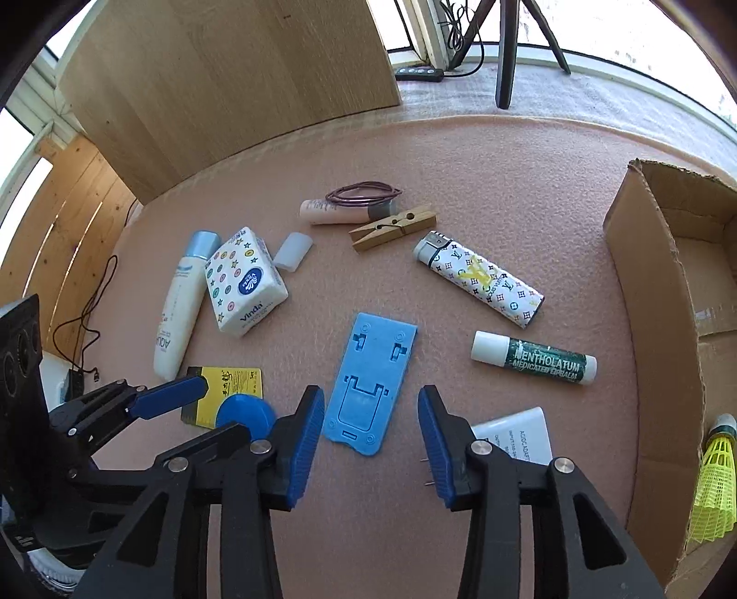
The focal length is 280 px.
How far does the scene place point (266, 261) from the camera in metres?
0.196

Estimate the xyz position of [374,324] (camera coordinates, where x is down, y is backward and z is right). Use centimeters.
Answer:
(0.3, -16.5, 0.3)

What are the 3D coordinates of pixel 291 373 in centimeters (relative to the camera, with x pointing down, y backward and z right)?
(3.5, -17.9, -5.2)

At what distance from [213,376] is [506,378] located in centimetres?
20.8

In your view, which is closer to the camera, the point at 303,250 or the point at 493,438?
the point at 493,438

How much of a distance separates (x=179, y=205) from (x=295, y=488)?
0.446m

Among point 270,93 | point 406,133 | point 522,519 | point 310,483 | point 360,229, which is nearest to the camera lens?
point 522,519

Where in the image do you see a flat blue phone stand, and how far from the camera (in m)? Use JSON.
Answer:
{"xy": [369, 383], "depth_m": 0.156}

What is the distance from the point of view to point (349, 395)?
0.157 meters

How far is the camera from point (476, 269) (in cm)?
15.2

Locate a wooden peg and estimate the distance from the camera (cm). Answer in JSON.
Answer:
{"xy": [392, 228], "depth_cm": 17.9}

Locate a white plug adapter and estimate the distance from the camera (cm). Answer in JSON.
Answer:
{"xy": [516, 433], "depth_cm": 10.8}

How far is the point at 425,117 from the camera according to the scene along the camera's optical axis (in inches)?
9.16

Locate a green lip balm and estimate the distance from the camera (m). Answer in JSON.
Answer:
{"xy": [535, 360], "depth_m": 0.123}

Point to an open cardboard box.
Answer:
(654,295)

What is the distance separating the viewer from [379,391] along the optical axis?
0.502 ft

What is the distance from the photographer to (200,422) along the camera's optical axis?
19.0 centimetres

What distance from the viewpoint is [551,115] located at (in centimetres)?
18.9

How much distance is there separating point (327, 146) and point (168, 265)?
238 mm

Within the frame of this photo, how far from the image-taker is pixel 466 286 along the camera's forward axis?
0.154m

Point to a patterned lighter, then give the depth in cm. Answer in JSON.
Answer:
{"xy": [479, 279], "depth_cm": 15.0}

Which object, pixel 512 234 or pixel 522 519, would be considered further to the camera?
pixel 512 234

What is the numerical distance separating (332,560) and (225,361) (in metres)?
0.165
